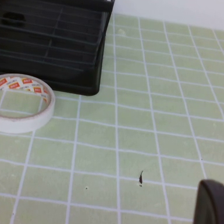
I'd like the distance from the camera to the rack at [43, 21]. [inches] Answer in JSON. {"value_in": 21.1}
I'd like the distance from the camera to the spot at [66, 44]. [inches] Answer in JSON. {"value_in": 18.9}
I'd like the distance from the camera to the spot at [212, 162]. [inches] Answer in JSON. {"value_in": 15.5}
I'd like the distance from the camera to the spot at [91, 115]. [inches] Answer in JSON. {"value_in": 16.2}
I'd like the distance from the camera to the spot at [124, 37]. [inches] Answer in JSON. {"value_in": 22.8}
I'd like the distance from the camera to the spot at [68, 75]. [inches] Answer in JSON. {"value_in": 17.2}
